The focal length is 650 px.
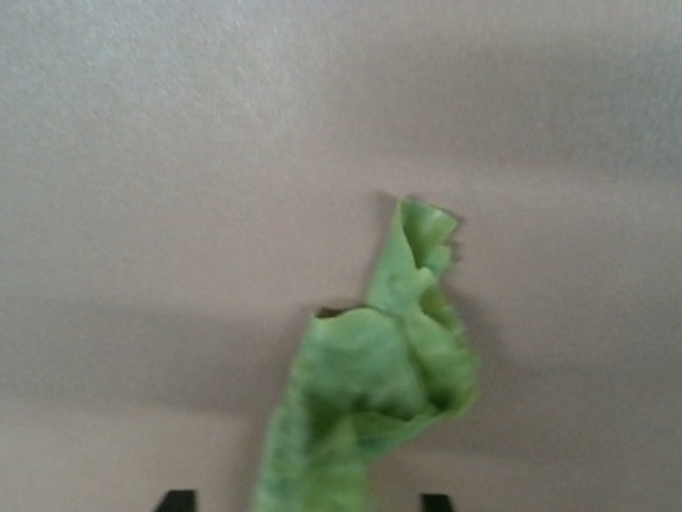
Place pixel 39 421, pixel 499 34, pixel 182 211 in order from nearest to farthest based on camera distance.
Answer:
pixel 499 34, pixel 182 211, pixel 39 421

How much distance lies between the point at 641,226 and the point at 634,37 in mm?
53

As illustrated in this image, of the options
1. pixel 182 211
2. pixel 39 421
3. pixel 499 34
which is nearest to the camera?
pixel 499 34

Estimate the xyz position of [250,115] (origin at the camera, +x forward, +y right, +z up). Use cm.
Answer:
(19.2, -2.6, 4.1)

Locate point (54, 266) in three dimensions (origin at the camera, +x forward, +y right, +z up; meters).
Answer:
(0.210, -0.093, -0.004)

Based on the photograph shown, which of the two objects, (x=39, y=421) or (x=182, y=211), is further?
(x=39, y=421)

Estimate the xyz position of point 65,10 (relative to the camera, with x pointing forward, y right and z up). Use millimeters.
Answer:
(189, -78, 70)

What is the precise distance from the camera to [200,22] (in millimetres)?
186

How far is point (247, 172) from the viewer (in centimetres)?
19.6

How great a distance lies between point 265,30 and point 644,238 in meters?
0.126

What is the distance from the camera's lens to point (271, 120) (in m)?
0.192

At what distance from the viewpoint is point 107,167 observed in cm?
20.0

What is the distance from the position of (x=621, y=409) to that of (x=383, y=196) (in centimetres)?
10.5

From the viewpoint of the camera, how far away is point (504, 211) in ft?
0.631

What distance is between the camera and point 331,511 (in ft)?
0.656

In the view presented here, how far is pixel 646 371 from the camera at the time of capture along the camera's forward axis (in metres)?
0.202

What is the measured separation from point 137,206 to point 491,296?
114 millimetres

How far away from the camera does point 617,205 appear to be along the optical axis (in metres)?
0.189

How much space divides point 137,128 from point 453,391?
0.404 ft

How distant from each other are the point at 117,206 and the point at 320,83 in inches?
2.90

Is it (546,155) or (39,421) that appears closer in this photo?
(546,155)

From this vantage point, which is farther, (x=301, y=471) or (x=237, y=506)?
(x=237, y=506)

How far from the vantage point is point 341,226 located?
19.8 centimetres
